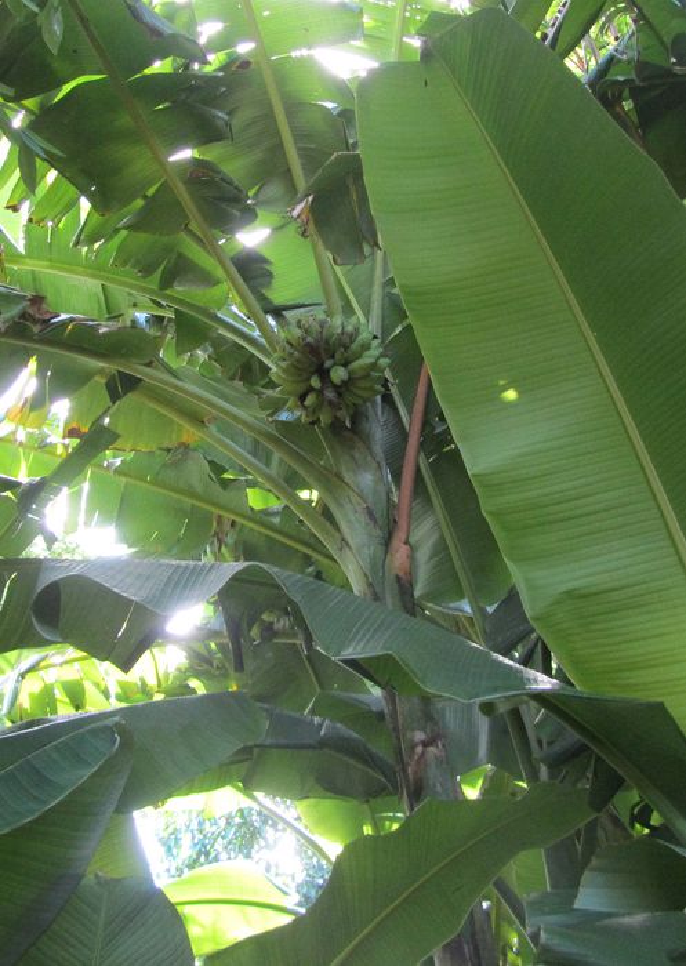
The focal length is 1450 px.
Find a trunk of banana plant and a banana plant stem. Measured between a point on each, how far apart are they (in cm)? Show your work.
Trunk of banana plant: at (398, 595), depth ≈ 331.8 cm
Banana plant stem: at (407, 496), depth ≈ 343.9 cm
Offset across the image ≈ 22.9 cm
Depth offset = 343.9 − 331.8 = 12.1 cm
Distance = √(offset across the image² + depth offset²) = √(22.9² + 12.1²) = 25.9 cm
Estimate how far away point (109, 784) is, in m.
2.719
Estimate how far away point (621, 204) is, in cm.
312.4
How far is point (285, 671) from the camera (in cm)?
444.9
